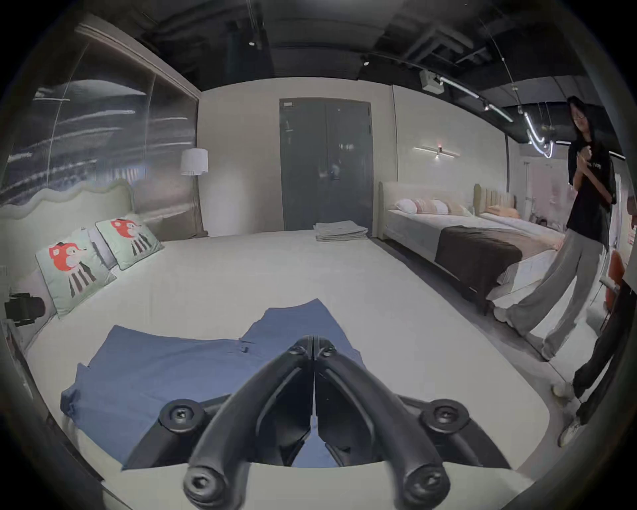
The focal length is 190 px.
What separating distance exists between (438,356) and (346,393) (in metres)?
0.356

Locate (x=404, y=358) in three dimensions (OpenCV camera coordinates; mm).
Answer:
(165, 197, 303)

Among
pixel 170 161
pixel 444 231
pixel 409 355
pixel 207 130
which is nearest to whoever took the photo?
pixel 409 355

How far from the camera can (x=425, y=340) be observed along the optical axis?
1.111 feet

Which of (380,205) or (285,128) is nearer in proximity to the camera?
(285,128)

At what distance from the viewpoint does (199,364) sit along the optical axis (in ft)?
0.904

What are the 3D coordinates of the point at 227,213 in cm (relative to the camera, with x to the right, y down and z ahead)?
(-143.9, -66.0, 269.5)

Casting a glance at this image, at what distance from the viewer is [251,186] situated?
8.584 ft

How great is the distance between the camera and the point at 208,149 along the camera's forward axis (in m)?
2.320

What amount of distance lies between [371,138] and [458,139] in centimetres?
195.5

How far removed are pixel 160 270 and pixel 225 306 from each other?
55.9 centimetres

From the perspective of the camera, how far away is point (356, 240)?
3.449 feet

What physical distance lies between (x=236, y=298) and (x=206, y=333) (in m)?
0.159

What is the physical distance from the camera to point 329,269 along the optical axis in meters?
0.694

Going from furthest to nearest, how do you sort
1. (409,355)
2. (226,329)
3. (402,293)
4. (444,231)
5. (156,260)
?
(444,231) > (156,260) > (402,293) > (226,329) > (409,355)

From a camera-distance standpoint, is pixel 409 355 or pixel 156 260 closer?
pixel 409 355

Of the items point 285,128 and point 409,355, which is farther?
point 285,128

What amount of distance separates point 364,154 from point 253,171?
1739 mm

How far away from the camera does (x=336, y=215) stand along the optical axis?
9.636 ft

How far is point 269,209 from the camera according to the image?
276.9 centimetres

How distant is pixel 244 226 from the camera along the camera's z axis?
110.16 inches

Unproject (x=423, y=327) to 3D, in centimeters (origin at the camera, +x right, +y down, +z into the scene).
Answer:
(24.4, 16.8, 37.7)

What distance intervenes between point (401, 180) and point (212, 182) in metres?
3.062
